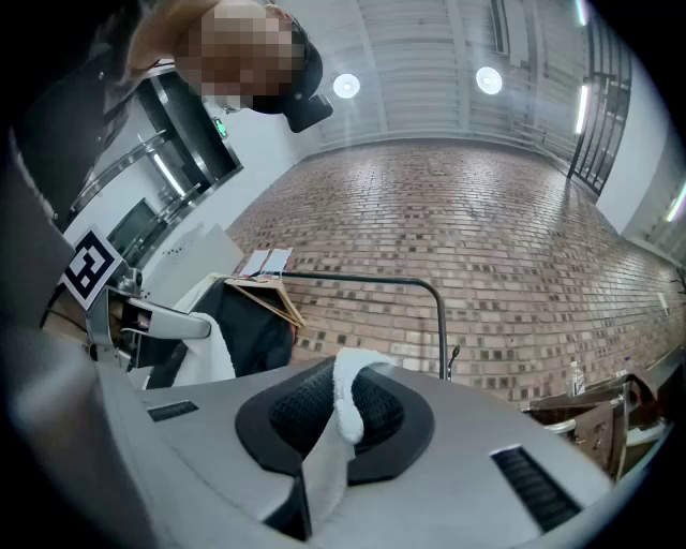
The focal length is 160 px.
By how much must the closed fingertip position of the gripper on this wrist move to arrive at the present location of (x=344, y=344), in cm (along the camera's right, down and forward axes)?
(1.3, 28.8, 63.0)

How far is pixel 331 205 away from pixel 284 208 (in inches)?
25.71

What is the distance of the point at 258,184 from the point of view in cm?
248.2

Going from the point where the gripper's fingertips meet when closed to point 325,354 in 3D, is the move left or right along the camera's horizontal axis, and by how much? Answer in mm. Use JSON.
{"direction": "left", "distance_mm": 80}

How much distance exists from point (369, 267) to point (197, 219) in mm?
2255

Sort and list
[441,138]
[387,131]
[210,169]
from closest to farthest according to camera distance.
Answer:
[210,169] < [441,138] < [387,131]

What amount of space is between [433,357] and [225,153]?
322.9 centimetres

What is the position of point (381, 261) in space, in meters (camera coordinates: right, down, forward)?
(0.232, -0.077, 0.980)

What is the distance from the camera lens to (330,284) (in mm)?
966

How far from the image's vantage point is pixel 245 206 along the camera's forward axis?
7.589 feet

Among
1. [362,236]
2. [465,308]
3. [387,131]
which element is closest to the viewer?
[465,308]

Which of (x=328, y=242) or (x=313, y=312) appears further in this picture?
(x=328, y=242)

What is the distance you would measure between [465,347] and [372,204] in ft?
4.216

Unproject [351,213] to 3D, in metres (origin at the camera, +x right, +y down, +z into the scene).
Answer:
(0.067, -0.523, 1.367)

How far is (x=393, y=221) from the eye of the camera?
3.848ft

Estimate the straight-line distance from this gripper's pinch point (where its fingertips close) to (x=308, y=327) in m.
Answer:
0.787

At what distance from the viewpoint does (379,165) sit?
1.973 m

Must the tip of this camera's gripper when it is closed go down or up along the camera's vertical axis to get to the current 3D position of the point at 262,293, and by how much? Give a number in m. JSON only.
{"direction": "down", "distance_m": 0.042}

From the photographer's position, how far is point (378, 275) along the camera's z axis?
3.025ft

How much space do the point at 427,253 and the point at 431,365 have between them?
2.074ft

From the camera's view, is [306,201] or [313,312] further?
[306,201]

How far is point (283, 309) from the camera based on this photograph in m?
0.791

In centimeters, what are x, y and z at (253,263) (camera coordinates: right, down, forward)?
(-78.4, -9.0, 130.4)

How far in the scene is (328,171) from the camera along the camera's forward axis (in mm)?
2290

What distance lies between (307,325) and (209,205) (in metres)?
2.235

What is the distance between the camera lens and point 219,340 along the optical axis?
0.165 m

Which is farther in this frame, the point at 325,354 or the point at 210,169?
the point at 210,169
